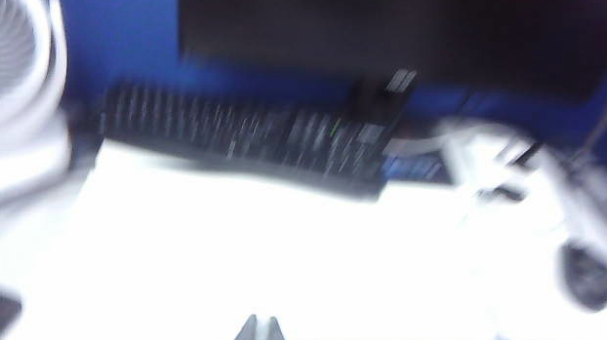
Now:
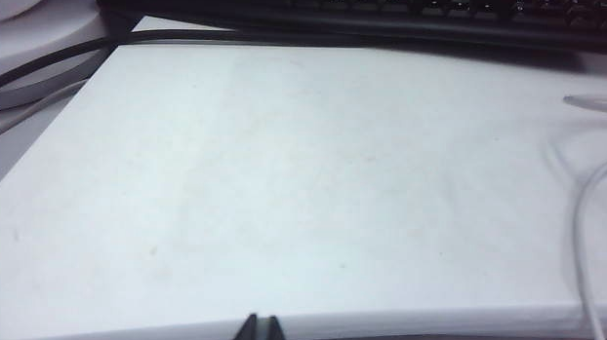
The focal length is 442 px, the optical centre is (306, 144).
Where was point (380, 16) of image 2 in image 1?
[253, 165]
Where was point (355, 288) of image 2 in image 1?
[222, 335]
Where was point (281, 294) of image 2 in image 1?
[190, 339]
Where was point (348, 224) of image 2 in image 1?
[223, 303]
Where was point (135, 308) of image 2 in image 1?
out of view
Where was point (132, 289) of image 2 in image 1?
out of view
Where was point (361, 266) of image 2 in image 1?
[226, 325]
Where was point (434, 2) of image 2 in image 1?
[284, 159]
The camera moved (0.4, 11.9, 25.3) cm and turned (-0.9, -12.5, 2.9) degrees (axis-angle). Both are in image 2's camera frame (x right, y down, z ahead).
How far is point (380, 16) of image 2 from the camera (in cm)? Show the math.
Match in image 1: (253, 165)
Lens distortion: small
Corrected for the turn = (253, 165) rotated by (0.9, 12.5, -2.9) degrees = (351, 158)
Shift in y = 158 - 16 = 142 px
Pixels from centre = 158 - 144 = 14 px
Depth = (focal length * move down - pixels from centre * move ahead) / shift = (442 * 11.9 - 14 * 25.3) / 142 = (5259.8 - 354.2) / 142 = 4905.6 / 142 = 34.5 cm
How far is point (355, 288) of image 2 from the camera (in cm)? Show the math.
Match in image 1: (222, 335)
Lens distortion: small
Corrected for the turn = (222, 335) rotated by (0.9, 12.5, -2.9) degrees = (329, 326)
Shift in y = 326 - 288 = 38 px
Pixels from centre = 326 - 144 = 182 px
Depth = (focal length * move down - pixels from centre * move ahead) / shift = (442 * 11.9 - 182 * 25.3) / 38 = (5259.8 - 4604.6) / 38 = 655.2 / 38 = 17.2 cm
